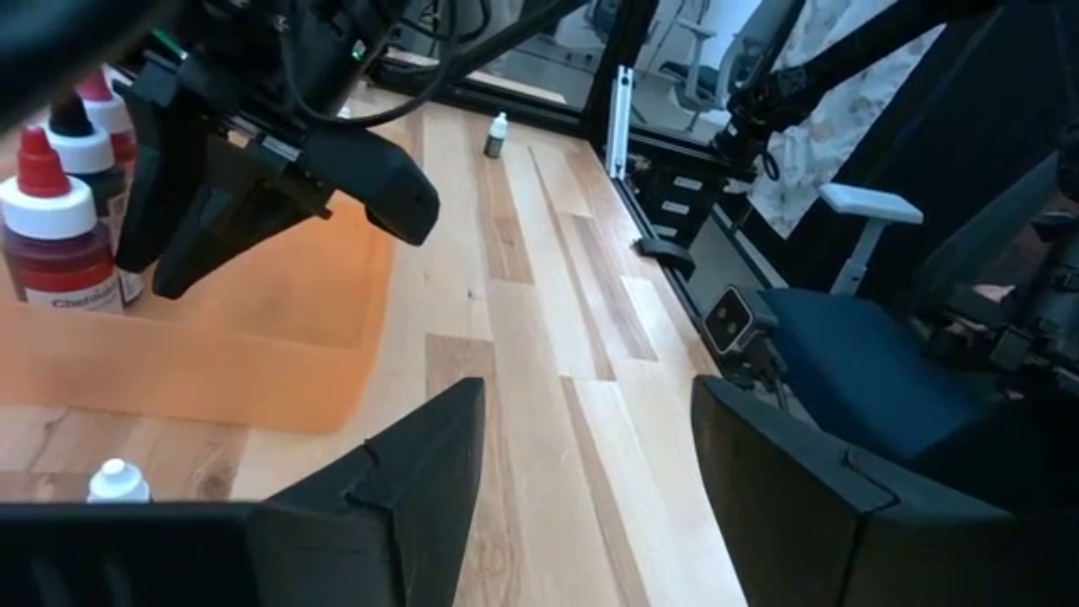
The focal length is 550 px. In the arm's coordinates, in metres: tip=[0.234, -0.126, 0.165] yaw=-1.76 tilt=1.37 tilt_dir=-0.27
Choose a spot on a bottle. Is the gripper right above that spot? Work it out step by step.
Bottle: at (58, 247)
Spot straight below the gripper: below the image
Gap right in the image ≈ -0.187 m
Gap up in the image ≈ 0.116 m
Image right, in the arm's axes = (cos(yaw), sin(yaw)) = (cos(-1.76), sin(-1.76)) = (-0.188, -0.982)
Image up, in the arm's axes = (-sin(yaw), cos(yaw)) = (0.982, -0.188)
Move = gap right × image right + gap up × image up = -0.187 × (-0.188, -0.982) + 0.116 × (0.982, -0.188) = (0.149, 0.162) m
Goal = tip + move = (0.234, -0.126) + (0.149, 0.162) = (0.383, 0.036) m
Distance to move = √(0.149² + 0.162²) = 0.220 m
Lined up (within 0.02 m)? 0.220 ≥ 0.02, so no
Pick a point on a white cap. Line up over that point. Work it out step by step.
White cap: at (118, 483)
Spot straight below the gripper: below the image
Gap right in the image ≈ -0.124 m
Gap up in the image ≈ 0.046 m
Image right, in the arm's axes = (cos(yaw), sin(yaw)) = (cos(-1.76), sin(-1.76)) = (-0.188, -0.982)
Image up, in the arm's axes = (-sin(yaw), cos(yaw)) = (0.982, -0.188)
Move = gap right × image right + gap up × image up = -0.124 × (-0.188, -0.982) + 0.046 × (0.982, -0.188) = (0.068, 0.113) m
Goal = tip + move = (0.234, -0.126) + (0.068, 0.113) = (0.302, -0.013) m
Distance to move = √(0.068² + 0.113²) = 0.132 m
Lined up before moving (within 0.02 m)? 0.132 ≥ 0.02, so no
